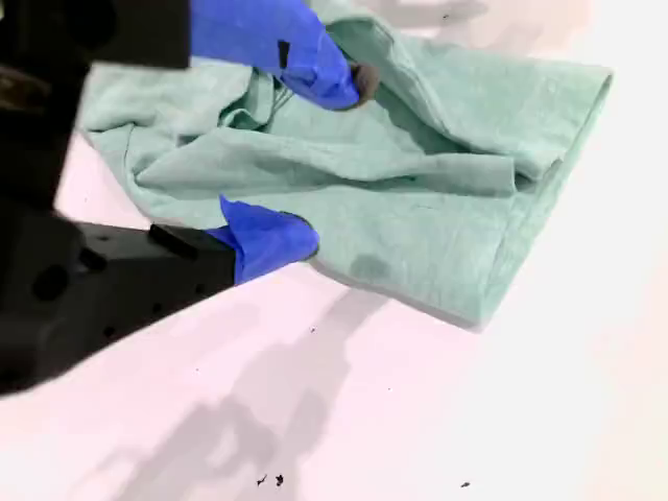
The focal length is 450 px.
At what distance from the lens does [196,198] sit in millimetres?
206

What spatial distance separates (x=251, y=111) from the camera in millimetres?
214

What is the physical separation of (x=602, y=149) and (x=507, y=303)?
0.246 ft

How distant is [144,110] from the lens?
227 mm

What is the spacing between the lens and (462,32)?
211 millimetres

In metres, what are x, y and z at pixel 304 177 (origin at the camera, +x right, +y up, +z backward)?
(-0.023, 0.030, -0.193)

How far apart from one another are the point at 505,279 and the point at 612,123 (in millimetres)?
80

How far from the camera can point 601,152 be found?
17.4 cm

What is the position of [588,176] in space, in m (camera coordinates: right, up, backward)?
(0.087, 0.027, -0.172)

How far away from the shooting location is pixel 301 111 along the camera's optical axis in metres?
0.214

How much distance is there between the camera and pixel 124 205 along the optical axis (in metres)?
0.234

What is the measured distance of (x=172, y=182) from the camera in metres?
0.204

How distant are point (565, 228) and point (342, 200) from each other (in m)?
0.086
